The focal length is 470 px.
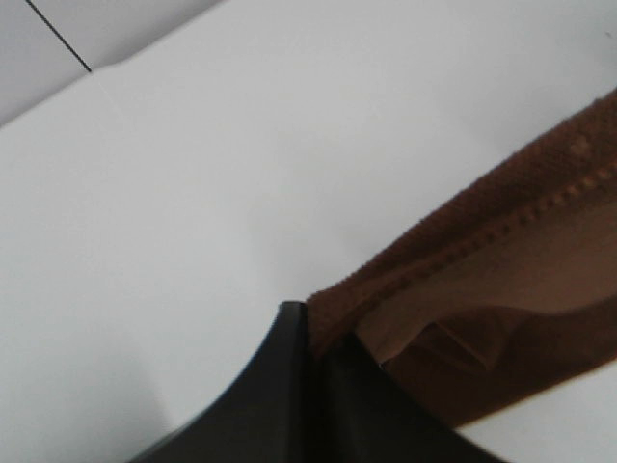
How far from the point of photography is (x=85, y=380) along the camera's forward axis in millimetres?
506

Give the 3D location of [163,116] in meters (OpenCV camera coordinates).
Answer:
(-0.207, -0.136, 0.691)

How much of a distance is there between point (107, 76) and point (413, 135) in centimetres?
52.5

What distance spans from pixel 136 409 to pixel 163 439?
0.158 feet

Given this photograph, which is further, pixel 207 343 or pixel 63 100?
pixel 63 100

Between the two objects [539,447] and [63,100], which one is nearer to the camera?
[539,447]

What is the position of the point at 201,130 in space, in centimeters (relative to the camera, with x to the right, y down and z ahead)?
(-14.3, -10.9, 65.2)

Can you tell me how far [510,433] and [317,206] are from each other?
0.921 feet

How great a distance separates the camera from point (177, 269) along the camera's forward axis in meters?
0.55

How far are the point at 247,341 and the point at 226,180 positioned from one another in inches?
8.21

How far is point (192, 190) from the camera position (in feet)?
1.97

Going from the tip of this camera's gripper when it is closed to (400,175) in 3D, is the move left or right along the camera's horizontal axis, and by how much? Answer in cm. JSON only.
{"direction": "right", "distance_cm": 10.4}

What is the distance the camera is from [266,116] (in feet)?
2.07

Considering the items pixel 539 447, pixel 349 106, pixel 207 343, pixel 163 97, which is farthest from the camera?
pixel 163 97

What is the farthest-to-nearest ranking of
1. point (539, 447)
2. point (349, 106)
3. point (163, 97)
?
point (163, 97), point (349, 106), point (539, 447)

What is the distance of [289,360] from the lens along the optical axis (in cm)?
8.7

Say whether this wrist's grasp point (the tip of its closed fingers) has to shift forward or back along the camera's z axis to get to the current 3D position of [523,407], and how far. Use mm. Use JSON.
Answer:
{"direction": "forward", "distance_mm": 260}

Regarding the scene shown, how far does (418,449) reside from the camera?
6.0 cm

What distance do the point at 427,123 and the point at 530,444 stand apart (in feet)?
1.09

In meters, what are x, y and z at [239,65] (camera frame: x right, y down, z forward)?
(-0.098, -0.213, 0.701)

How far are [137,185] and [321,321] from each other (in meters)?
0.58

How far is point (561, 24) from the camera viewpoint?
22.28 inches

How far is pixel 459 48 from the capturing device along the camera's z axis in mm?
593

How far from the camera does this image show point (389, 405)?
73mm

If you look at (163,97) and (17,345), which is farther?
(163,97)

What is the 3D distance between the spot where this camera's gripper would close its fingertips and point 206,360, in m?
0.39

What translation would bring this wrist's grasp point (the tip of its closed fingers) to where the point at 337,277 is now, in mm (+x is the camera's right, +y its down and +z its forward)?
(32, 36, 364)
